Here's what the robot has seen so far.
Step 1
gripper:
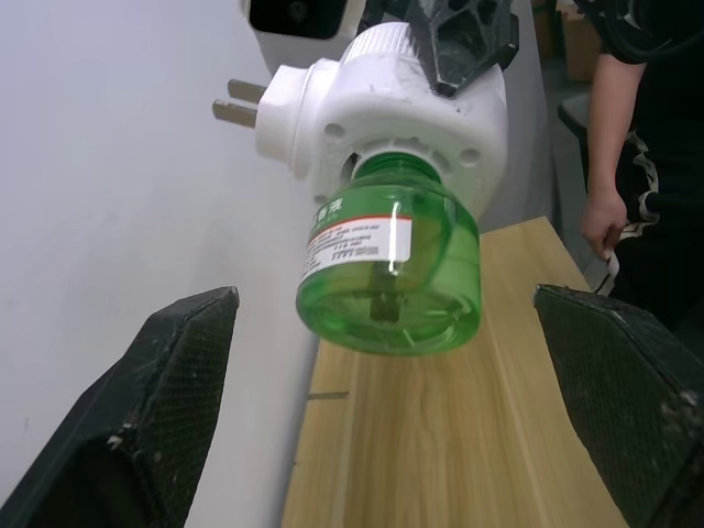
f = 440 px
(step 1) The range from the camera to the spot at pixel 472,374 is 0.382 m.
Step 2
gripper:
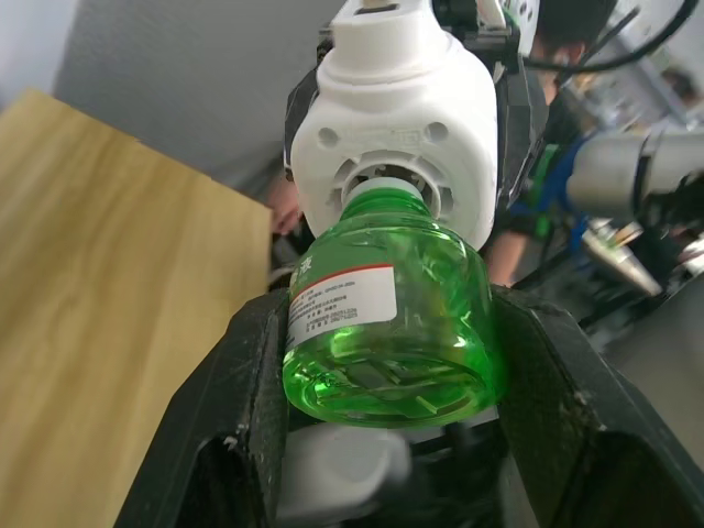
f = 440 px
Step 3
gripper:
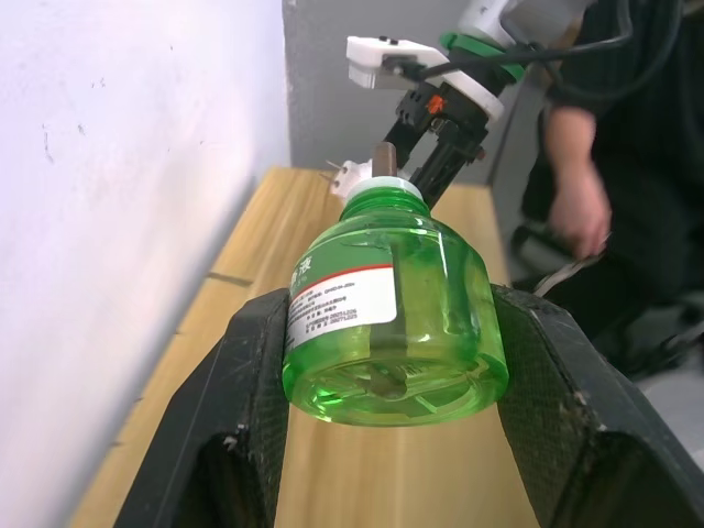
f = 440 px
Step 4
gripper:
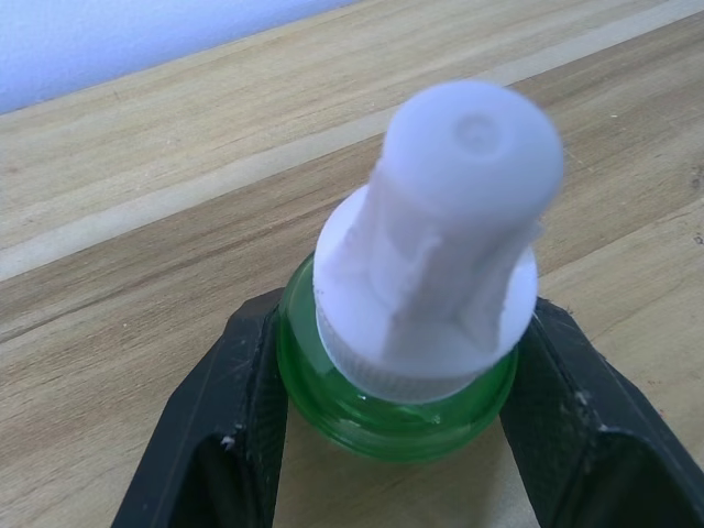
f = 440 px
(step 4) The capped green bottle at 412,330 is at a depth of 0.056 m.
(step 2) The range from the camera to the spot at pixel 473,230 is 0.115 m.
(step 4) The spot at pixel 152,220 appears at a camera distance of 0.120 m.
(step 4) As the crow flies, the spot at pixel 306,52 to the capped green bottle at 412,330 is 0.131 m.
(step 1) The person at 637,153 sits 0.870 m from the camera.
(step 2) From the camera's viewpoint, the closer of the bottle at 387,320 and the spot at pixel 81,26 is the bottle at 387,320.
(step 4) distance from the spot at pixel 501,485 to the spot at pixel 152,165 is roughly 0.124 m
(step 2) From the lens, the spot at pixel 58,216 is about 0.373 m away.
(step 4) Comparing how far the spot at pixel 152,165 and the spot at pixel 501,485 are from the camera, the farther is the spot at pixel 152,165.
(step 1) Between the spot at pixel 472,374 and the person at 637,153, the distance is 0.752 m.
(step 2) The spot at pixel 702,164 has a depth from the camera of 0.250 m.
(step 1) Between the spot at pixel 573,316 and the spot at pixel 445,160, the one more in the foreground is the spot at pixel 573,316.
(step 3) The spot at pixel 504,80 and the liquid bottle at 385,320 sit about 0.249 m from each other.
